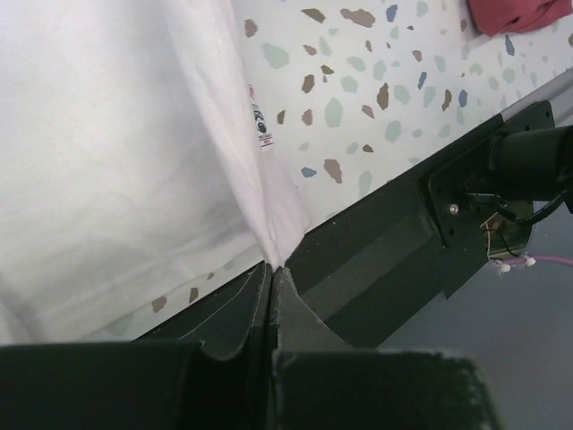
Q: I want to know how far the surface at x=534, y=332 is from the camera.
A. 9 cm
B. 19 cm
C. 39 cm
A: C. 39 cm
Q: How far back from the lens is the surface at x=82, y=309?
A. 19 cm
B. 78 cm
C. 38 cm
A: A. 19 cm
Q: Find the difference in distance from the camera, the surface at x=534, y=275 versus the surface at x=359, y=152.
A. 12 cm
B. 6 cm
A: A. 12 cm
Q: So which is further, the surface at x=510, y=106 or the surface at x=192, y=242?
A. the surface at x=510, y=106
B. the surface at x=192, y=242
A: A. the surface at x=510, y=106
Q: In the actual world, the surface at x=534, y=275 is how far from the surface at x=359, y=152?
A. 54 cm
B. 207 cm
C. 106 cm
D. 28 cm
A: D. 28 cm
